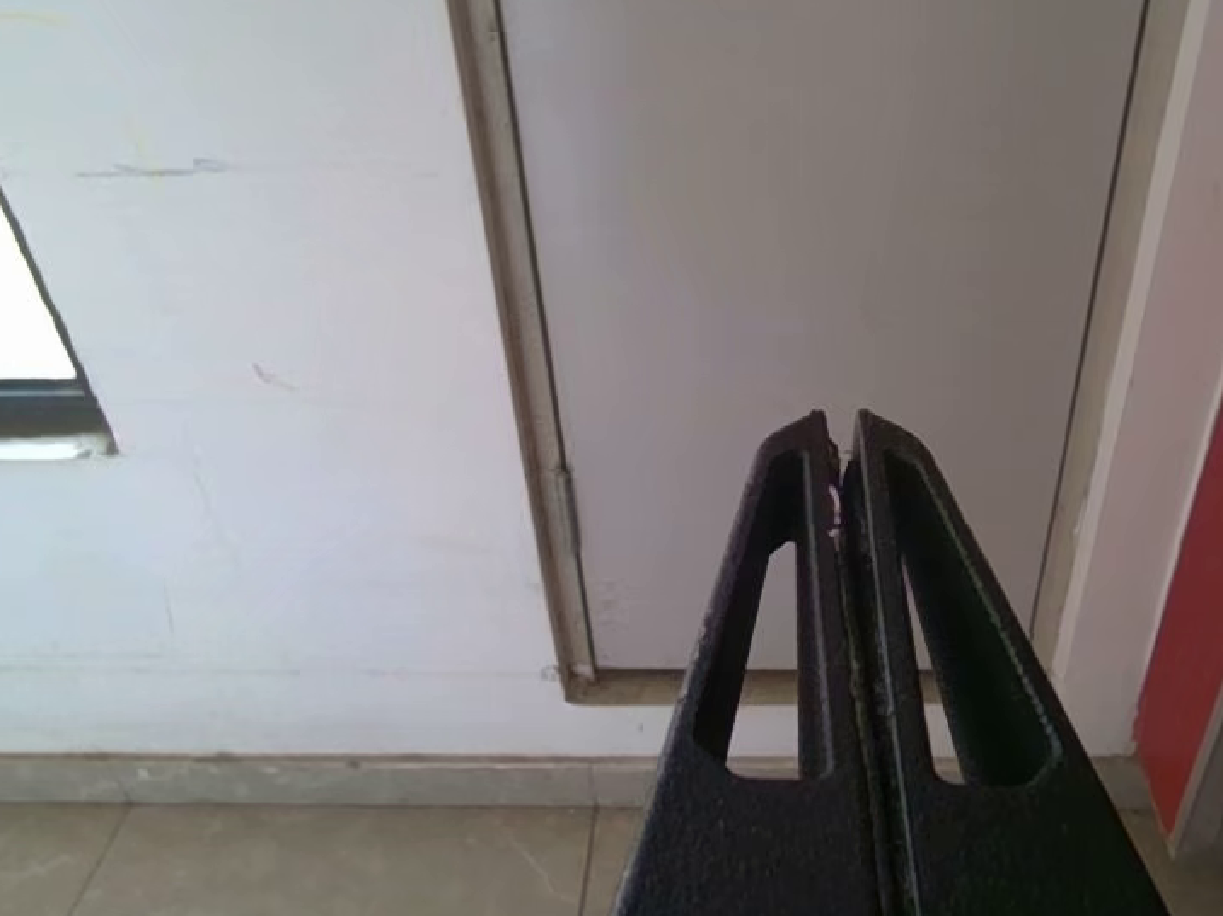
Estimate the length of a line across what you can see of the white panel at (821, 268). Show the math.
Actual size ≈ 51.1 cm
Edges: (539, 268), (1095, 268)
Size in pixels = 1095 − 539 = 556 px
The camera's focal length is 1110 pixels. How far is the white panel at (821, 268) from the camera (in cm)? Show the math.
Depth = focal length × actual size ÷ size in pixels = 1110 × 51.1 ÷ 556 = 102.0 cm
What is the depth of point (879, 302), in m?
1.039
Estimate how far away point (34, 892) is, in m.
1.382
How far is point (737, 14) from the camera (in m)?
0.884
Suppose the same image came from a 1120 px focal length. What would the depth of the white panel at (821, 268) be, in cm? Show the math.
Depth = focal length × actual size ÷ size in pixels = 1120 × 51.1 ÷ 556 = 102.9 cm
